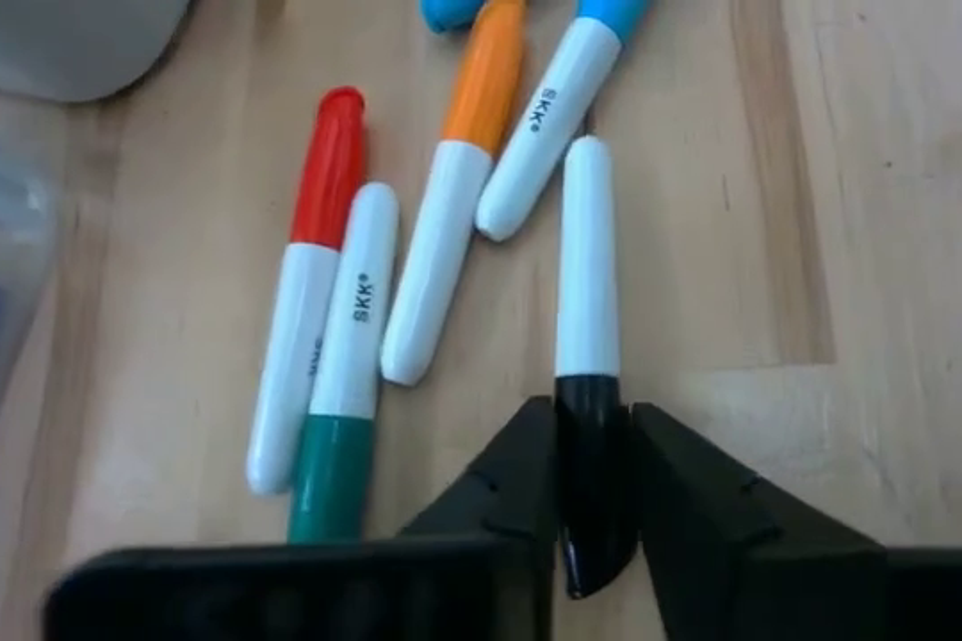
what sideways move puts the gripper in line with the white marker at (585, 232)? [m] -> left 0.003 metres
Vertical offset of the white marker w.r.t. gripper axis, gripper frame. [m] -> up 0.035 metres
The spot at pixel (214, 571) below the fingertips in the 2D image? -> yes
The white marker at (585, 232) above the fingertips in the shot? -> yes
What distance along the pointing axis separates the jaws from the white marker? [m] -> around 0.010 metres
